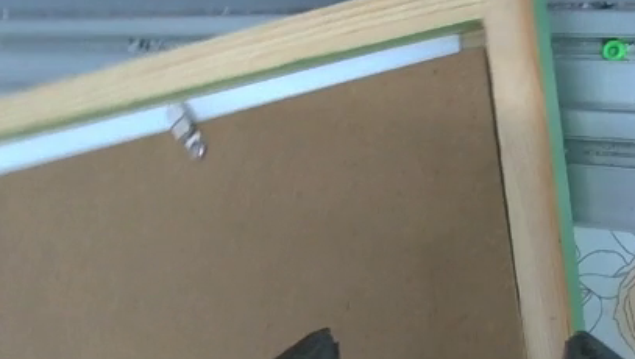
What is the distance between the camera and pixel 623,234? A rough figure will do. Reply in plain English.
Answer:
Relative to the camera, pixel 623,234 sits at a depth of 20 cm.
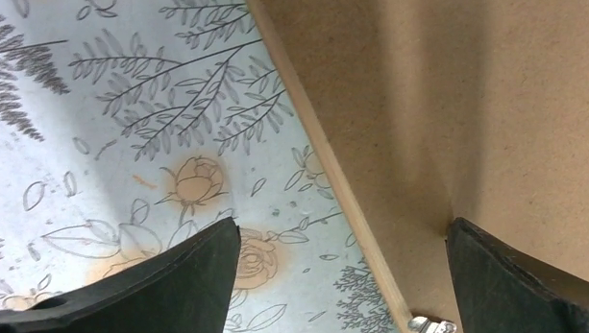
What is the distance between the camera and pixel 138,75? A rough figure will do. Reply in plain English.
Answer:
Relative to the camera, pixel 138,75 sits at a depth of 14 cm.
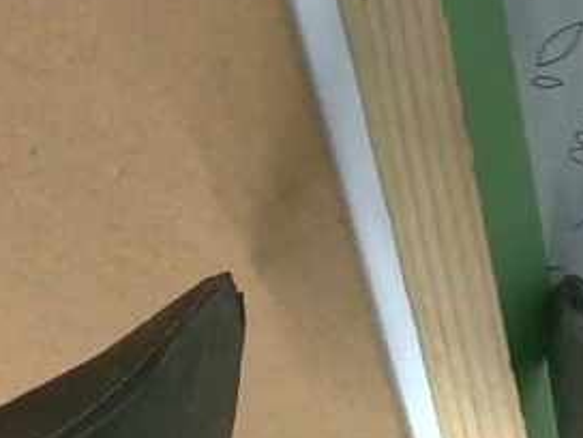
What is the distance between the camera and pixel 453,24? A rough figure will do. Reply in plain English.
Answer:
Relative to the camera, pixel 453,24 sits at a depth of 12 cm.
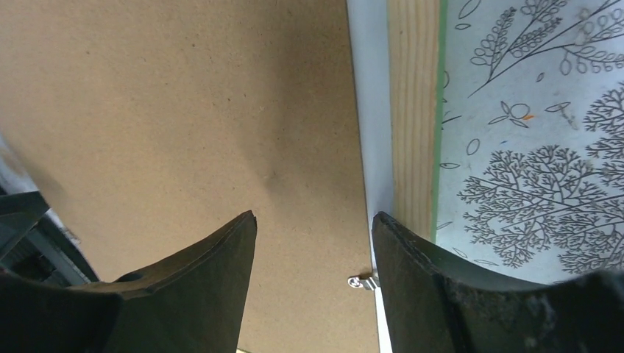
What is the distance between the camera and pixel 349,201? A rough figure will do. Reply in plain English.
Answer:
Relative to the camera, pixel 349,201 sits at a depth of 15 cm.
